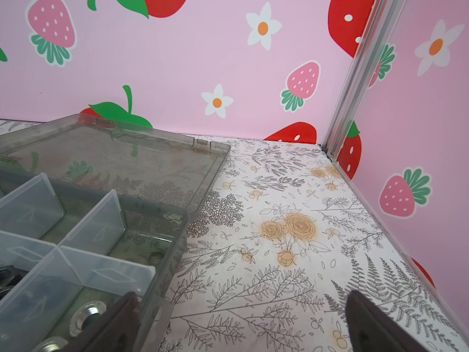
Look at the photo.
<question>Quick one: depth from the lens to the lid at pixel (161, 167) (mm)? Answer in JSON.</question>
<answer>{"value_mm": 336}</answer>
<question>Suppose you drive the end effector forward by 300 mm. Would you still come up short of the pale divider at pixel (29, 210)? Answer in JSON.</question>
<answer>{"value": false}</answer>
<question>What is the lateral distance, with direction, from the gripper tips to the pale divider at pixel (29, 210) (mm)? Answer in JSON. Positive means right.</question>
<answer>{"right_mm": -204}</answer>
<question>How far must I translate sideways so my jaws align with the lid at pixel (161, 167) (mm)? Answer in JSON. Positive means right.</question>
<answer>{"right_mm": -132}</answer>
